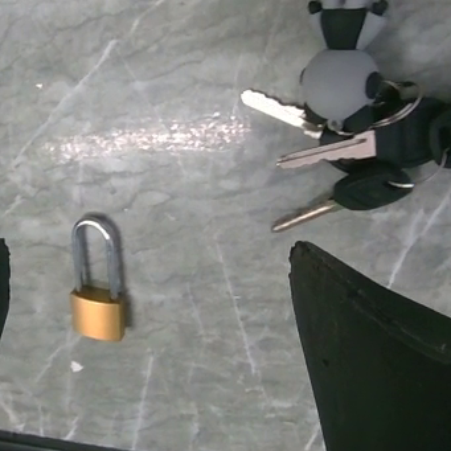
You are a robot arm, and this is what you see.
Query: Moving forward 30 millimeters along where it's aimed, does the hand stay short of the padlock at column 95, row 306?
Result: yes
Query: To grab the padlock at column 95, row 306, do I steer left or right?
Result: left
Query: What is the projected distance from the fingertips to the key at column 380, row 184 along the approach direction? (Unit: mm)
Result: 48 millimeters
